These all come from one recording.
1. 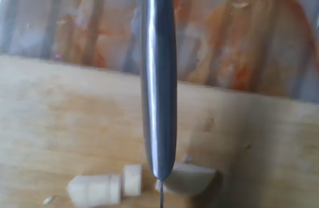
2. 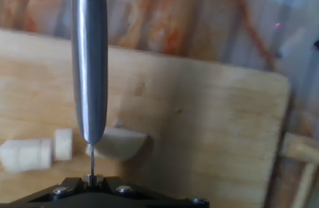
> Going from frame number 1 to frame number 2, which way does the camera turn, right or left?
right
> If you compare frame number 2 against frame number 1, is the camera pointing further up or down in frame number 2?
down
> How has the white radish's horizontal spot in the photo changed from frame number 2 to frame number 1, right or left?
right
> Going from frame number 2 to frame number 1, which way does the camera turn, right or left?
left
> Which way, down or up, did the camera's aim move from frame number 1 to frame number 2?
down
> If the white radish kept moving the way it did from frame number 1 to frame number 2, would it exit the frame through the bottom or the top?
the top
